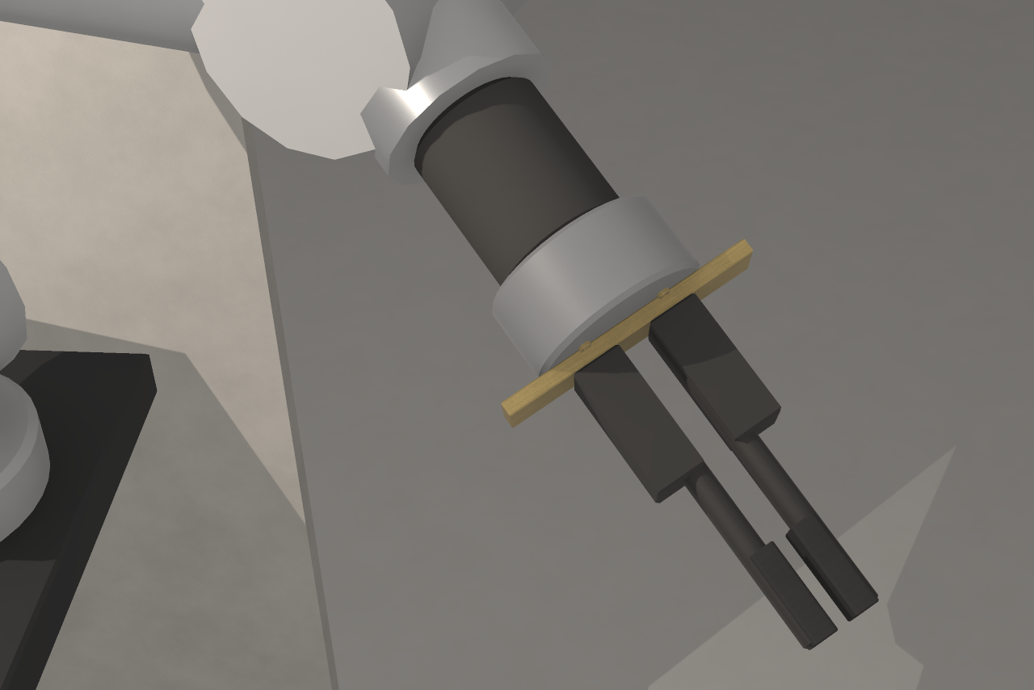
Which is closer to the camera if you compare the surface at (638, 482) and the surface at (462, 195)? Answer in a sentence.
The nearer to the camera, of the surface at (638, 482) and the surface at (462, 195), is the surface at (462, 195).
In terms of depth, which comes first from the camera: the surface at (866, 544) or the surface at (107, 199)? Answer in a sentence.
Between the surface at (866, 544) and the surface at (107, 199), the one that comes first in depth is the surface at (107, 199).
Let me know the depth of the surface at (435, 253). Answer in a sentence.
Judging by eye, the surface at (435, 253) is 2.42 m from the camera.
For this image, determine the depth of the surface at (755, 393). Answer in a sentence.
The picture puts the surface at (755, 393) at a depth of 0.56 m.
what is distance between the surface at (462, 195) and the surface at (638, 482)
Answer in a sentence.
The straight-line distance between the surface at (462, 195) and the surface at (638, 482) is 1.46 m.
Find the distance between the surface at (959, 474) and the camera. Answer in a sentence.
Seen from the camera, the surface at (959, 474) lies at a depth of 2.01 m.
